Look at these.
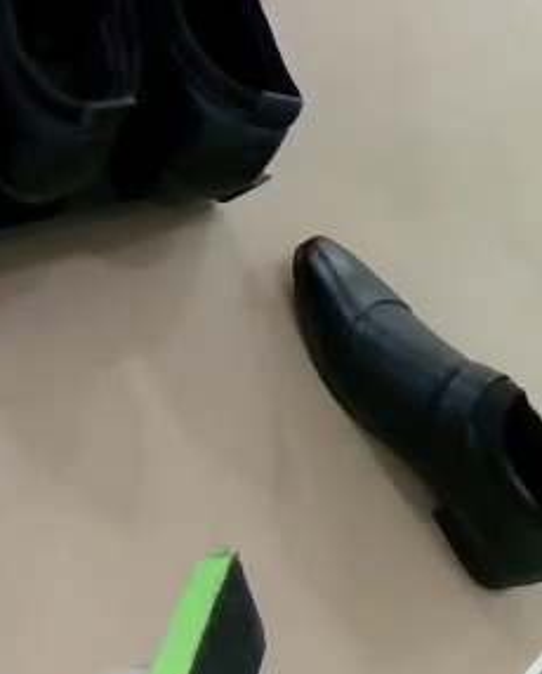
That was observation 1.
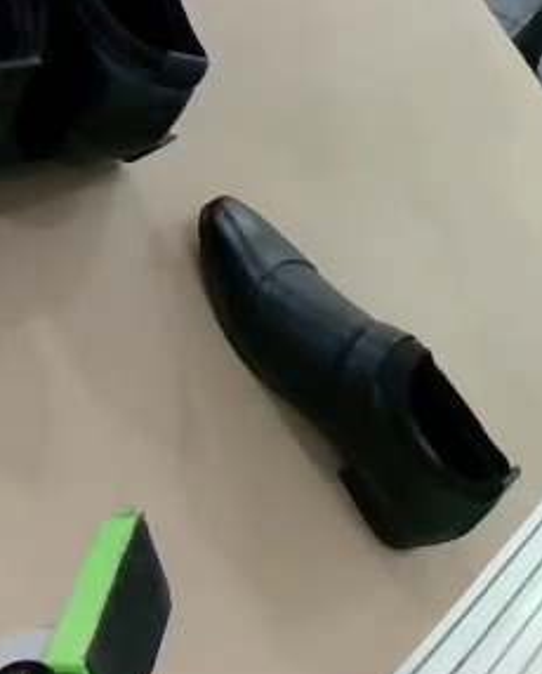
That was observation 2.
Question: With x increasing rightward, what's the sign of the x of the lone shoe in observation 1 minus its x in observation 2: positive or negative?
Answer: positive

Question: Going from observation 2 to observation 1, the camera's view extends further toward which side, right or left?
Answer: left

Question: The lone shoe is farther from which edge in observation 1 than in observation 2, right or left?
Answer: left

